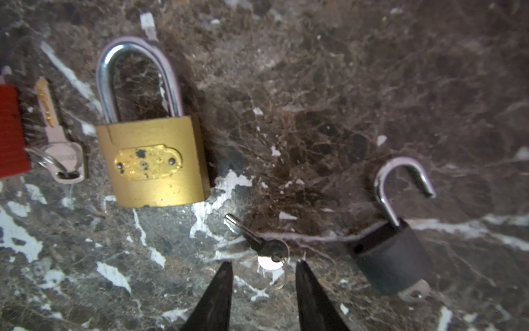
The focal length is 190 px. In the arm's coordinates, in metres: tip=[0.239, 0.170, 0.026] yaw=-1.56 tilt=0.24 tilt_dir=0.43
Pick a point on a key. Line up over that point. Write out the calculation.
Key: pixel (63, 149)
Going straight down, the gripper lands at: (264, 249)
Offset right in the picture ≈ -0.113 m
Offset up in the picture ≈ 0.055 m
Picture right, in the arm's axes = (cos(yaw), sin(yaw)) = (cos(-1.56), sin(-1.56)) = (0.011, -1.000)
Picture up, in the arm's axes = (-sin(yaw), cos(yaw)) = (1.000, 0.011)
Move = offset right × picture right + offset up × picture up = -0.113 × (0.011, -1.000) + 0.055 × (1.000, 0.011) = (0.054, 0.114) m
Goal = tip + move = (0.239, 0.170) + (0.054, 0.114) = (0.293, 0.284) m
Distance to move = √(0.054² + 0.114²) = 0.126 m
Already lined up (within 0.02 m)? 0.126 ≥ 0.02, so no
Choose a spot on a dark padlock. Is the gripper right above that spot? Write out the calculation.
Dark padlock: pixel (392, 259)
Going straight down, the gripper lands at: (264, 249)
Offset right in the picture ≈ 0.065 m
Offset up in the picture ≈ 0.008 m (measured parallel to the ground, though from here the point appears below the landing spot)
Picture right, in the arm's axes = (cos(yaw), sin(yaw)) = (cos(-1.56), sin(-1.56)) = (0.011, -1.000)
Picture up, in the arm's axes = (-sin(yaw), cos(yaw)) = (1.000, 0.011)
Move = offset right × picture right + offset up × picture up = 0.065 × (0.011, -1.000) + 0.008 × (1.000, 0.011) = (0.009, -0.065) m
Goal = tip + move = (0.239, 0.170) + (0.009, -0.065) = (0.248, 0.105) m
Distance to move = √(0.009² + (-0.065)²) = 0.066 m
Lined up (within 0.02 m)? 0.066 ≥ 0.02, so no
